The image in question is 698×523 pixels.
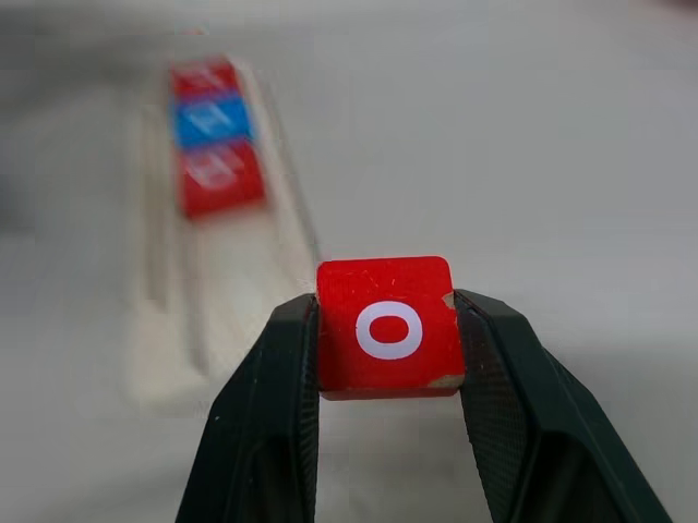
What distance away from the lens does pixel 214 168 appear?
0.541 feet

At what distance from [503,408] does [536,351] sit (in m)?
0.011

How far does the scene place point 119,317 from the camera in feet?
0.460

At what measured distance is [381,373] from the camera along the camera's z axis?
87 millimetres

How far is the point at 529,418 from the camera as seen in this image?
0.060 m

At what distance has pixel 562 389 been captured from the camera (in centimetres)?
6.4

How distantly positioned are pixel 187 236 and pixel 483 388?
0.395ft

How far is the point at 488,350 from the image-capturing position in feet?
0.242

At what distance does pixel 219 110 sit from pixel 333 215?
0.070 m

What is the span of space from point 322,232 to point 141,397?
7.9 centimetres

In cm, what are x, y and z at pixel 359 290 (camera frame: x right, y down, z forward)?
(0.4, 0.7, 9.7)

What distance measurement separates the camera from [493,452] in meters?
0.072

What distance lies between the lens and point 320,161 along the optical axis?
0.586 ft

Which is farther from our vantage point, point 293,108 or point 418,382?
point 293,108

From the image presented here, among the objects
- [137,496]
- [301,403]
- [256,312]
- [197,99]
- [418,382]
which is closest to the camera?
[301,403]

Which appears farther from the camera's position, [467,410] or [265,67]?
[265,67]

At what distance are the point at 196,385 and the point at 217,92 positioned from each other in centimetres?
12.9

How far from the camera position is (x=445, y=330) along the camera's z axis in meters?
0.091

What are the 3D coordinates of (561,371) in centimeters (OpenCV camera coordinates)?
(3.4, 1.8, 6.7)

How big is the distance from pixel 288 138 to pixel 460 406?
0.135 meters

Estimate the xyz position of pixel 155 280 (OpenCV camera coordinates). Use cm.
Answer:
(-6.5, 0.7, 14.8)

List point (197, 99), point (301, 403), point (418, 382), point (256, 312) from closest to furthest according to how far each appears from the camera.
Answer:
point (301, 403), point (418, 382), point (256, 312), point (197, 99)

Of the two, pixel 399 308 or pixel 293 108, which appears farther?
pixel 293 108
